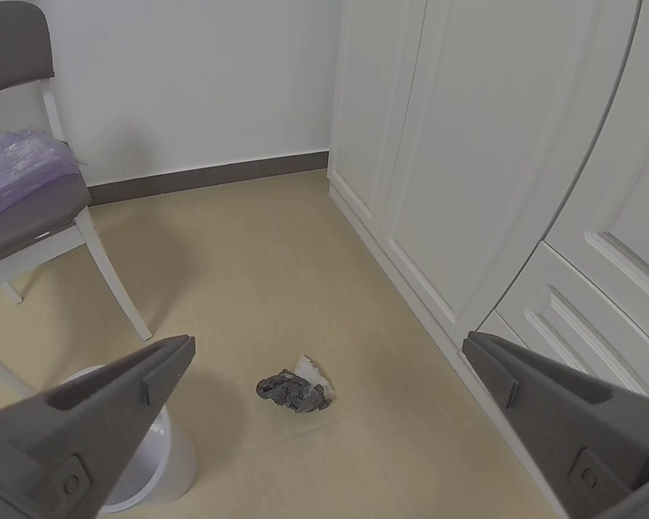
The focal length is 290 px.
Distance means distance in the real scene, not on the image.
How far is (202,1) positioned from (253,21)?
0.192 m

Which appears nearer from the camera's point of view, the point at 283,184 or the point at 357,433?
the point at 357,433

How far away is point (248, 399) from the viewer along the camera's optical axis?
0.646 metres

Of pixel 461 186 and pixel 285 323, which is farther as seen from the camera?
pixel 285 323

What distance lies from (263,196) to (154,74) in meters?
0.624

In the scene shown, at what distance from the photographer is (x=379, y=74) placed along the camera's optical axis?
0.649 metres

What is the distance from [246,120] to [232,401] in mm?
962

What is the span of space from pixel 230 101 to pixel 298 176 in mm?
464

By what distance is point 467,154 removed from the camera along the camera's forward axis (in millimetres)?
492

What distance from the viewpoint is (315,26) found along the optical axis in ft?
2.835

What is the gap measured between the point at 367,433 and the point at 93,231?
0.680 metres

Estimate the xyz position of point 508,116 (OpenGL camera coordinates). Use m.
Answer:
(0.301, 0.216, -0.385)

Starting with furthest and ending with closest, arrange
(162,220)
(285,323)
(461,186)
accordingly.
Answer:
(162,220), (285,323), (461,186)

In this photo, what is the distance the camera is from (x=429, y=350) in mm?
763

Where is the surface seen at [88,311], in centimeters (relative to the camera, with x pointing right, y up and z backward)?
(-67.4, -18.2, -72.0)

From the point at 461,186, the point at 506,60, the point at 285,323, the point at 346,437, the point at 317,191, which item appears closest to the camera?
the point at 506,60

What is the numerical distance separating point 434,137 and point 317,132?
77.0 cm

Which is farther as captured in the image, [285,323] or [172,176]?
[172,176]

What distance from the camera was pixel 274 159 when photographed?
4.015ft

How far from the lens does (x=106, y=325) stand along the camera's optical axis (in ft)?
2.318

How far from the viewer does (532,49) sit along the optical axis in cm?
29.8

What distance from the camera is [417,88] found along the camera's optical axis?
0.550 m

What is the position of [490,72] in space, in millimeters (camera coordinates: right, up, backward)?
(282, 298, -379)
